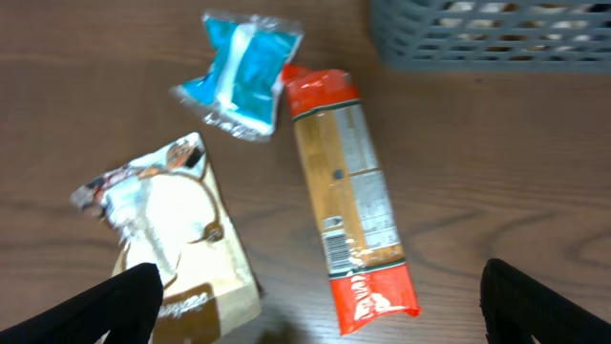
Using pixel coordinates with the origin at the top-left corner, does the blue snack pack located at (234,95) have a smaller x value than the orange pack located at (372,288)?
yes
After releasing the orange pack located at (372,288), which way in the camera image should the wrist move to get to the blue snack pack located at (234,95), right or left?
left
